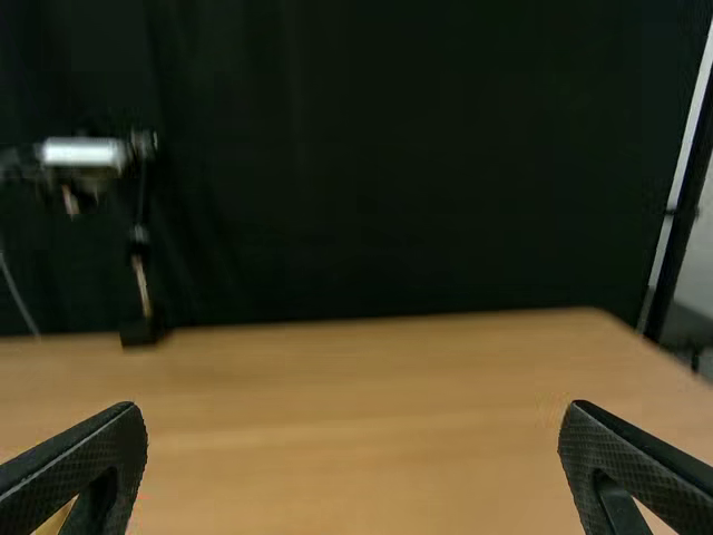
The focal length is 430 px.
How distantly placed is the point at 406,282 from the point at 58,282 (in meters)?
0.585

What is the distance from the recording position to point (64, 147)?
46.4 centimetres

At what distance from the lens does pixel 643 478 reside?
0.068 metres

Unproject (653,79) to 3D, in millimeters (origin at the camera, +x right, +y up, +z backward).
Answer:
(478, 299, -672)

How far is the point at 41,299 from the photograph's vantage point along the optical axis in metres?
0.720

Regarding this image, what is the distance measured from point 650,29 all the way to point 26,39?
2.999 ft

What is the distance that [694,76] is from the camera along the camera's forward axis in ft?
2.216

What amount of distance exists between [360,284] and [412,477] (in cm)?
40.6

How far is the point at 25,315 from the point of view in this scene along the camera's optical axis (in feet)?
2.382

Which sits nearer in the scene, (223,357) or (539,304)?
(223,357)

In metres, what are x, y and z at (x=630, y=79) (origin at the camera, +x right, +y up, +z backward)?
(0.440, 0.298, -0.671)

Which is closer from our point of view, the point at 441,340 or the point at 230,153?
the point at 441,340

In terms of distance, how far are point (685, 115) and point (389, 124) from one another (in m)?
0.486

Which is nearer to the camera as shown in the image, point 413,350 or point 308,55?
point 413,350

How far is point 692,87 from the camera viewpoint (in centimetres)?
68.1

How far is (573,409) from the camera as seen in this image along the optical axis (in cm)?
9.0

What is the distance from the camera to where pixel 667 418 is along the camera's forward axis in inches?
17.98

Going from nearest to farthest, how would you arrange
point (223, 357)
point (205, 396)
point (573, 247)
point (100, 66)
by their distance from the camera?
point (205, 396), point (223, 357), point (100, 66), point (573, 247)

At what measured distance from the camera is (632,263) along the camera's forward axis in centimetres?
78.1

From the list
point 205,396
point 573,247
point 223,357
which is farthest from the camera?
point 573,247

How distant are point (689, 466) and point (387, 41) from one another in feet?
2.221

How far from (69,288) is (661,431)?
2.771 feet

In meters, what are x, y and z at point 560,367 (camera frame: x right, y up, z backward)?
(0.269, -0.125, -0.547)
